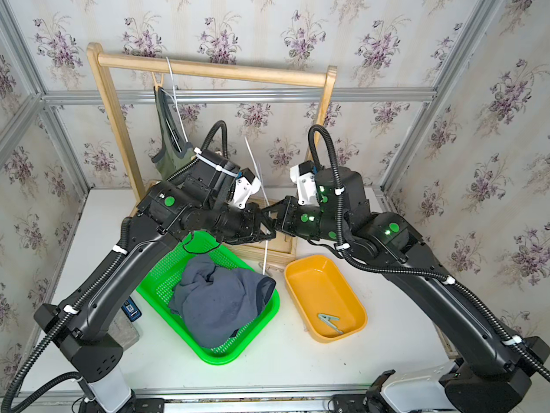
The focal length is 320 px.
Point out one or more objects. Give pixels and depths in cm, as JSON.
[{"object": "mint green clothespin", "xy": [327, 318], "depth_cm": 88.5}]
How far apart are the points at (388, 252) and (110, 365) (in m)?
0.436
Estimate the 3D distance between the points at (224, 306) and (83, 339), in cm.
46.1
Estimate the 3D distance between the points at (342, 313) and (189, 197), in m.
0.664
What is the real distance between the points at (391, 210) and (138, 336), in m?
1.016
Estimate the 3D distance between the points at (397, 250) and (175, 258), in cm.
67.8
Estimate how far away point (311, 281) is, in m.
0.973
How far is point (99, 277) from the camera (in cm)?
41.9
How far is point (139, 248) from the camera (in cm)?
43.7
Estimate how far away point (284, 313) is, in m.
0.919
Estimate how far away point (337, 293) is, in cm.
94.6
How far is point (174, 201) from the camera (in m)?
0.452
